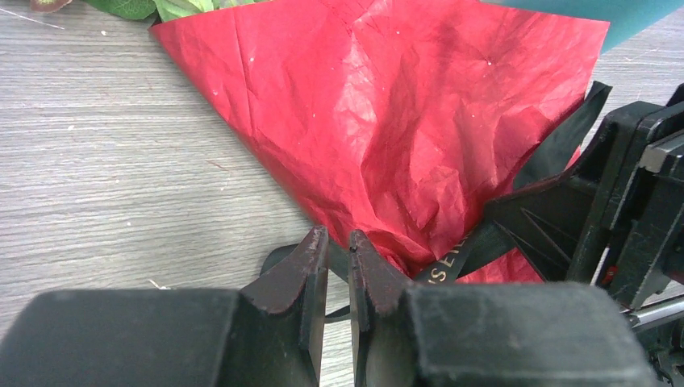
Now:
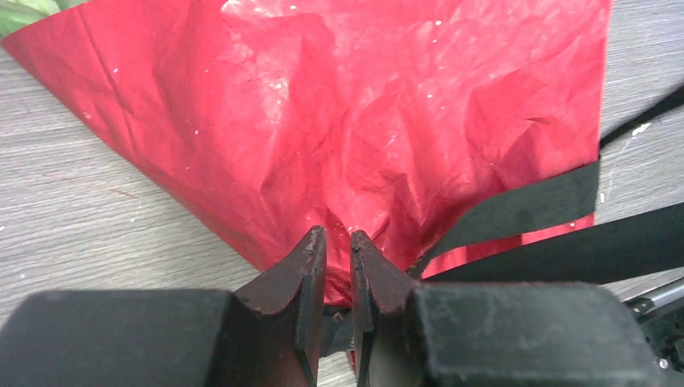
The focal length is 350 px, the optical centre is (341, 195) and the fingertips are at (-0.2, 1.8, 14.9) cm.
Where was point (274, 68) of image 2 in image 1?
[382, 74]
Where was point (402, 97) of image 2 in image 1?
[456, 113]
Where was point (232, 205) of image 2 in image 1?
[333, 176]
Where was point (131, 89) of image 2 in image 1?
[261, 75]
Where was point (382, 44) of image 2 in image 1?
[449, 72]
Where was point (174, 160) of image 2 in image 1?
[288, 136]
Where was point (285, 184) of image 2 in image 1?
[375, 166]
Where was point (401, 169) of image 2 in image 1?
[452, 168]
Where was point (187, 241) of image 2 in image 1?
[264, 213]
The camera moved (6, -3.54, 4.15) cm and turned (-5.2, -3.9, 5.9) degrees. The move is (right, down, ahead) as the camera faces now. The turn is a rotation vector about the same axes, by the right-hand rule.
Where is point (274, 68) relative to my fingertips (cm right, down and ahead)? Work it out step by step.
In image 1: (382, 74)
Lens distortion: small
Corrected for the turn = (382, 74) rotated by (5.2, 3.9, -5.9) degrees = (393, 31)
Disparity in x = 393 − 274 = 119 px
Pixels from centre = 393 − 341 = 52 px
Depth = (focal length × move right − pixels from centre × move ahead) / disparity = (350 × 6 − 52 × 4.15) / 119 = (2100 − 215.8) / 119 = 1884.2 / 119 = 15.8 cm
Right of the camera = (x − centre x) × depth / focal length = (274 − 341) × 15.8 / 350 = -3.0 cm
Down from the camera = (y − centre y) × depth / focal length = (68 − 195) × 15.8 / 350 = -5.7 cm
Offset = (right, down, depth) − fingertips = (-3.0, -5.7, 15.8) − (-0.2, 1.8, 14.9) = (-2.8, -7.5, 0.9) cm
Between the fingers? no
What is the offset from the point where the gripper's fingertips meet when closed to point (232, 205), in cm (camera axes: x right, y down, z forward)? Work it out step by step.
In image 1: (333, 176)
Lens distortion: small
Corrected for the turn = (333, 176) rotated by (5.2, 3.9, -5.9) degrees = (353, 144)
Disparity in x = 353 − 232 = 121 px
Pixels from centre = 353 − 341 = 12 px
Depth = (focal length × move right − pixels from centre × move ahead) / disparity = (350 × 6 − 12 × 4.15) / 121 = (2100 − 49.8) / 121 = 2050.2 / 121 = 16.9 cm
Right of the camera = (x − centre x) × depth / focal length = (232 − 341) × 16.9 / 350 = -5.3 cm
Down from the camera = (y − centre y) × depth / focal length = (205 − 195) × 16.9 / 350 = 0.5 cm
Offset = (right, down, depth) − fingertips = (-5.3, 0.5, 16.9) − (-0.2, 1.8, 14.9) = (-5.1, -1.3, 2.0) cm
Between the fingers? no
